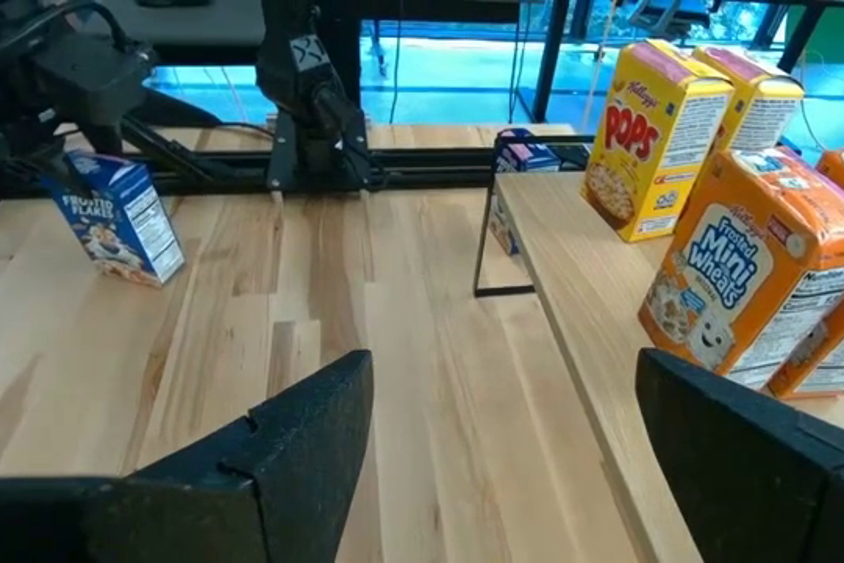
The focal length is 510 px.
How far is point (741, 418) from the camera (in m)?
0.072
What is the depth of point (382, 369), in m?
0.460
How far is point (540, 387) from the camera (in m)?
0.464
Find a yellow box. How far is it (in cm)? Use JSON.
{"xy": [768, 96], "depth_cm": 31.9}
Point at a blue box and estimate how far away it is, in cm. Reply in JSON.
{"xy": [118, 219], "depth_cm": 44.6}
